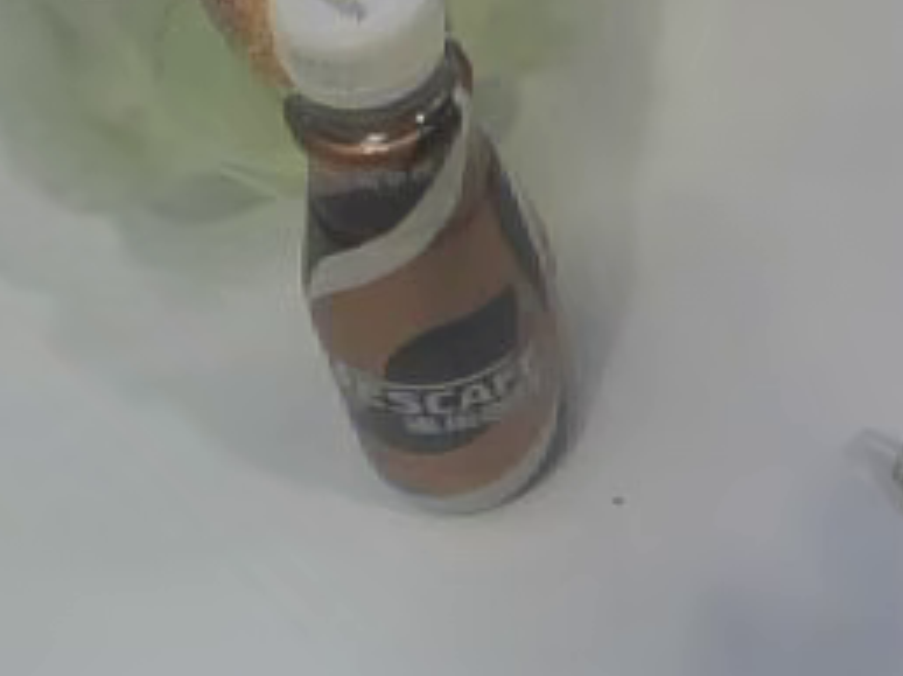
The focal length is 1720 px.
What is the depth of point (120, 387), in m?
0.480
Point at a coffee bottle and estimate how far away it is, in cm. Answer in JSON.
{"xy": [425, 250], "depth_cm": 35.3}
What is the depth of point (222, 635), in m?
0.437
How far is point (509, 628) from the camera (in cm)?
42.6
